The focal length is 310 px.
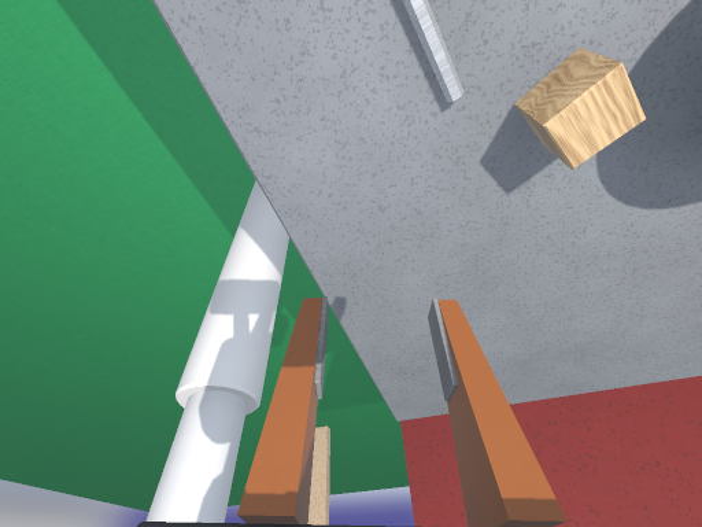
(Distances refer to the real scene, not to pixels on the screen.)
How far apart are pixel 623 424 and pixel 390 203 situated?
52.8 centimetres

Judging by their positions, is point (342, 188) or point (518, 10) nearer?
point (518, 10)

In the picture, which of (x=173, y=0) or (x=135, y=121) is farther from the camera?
(x=135, y=121)

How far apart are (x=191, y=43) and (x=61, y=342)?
195.6cm

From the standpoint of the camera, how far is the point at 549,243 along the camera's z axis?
0.747ft

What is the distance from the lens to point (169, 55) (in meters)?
0.730

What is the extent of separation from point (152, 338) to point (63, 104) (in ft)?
3.489

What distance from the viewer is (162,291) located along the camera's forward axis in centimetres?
128.2

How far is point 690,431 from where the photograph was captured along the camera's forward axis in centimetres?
43.0

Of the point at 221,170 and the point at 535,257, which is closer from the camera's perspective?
the point at 535,257

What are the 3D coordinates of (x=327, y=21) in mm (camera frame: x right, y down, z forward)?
(-10, -104, 135)

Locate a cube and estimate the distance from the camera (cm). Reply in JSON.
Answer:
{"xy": [582, 106], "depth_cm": 13.2}

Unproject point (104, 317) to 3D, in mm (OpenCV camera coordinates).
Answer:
(-1087, 239, 1385)

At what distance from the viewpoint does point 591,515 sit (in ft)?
1.326

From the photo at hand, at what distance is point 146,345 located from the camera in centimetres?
154.3

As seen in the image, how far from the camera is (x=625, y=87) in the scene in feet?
0.419

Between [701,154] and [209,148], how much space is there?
0.960 metres

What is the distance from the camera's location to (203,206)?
39.83 inches
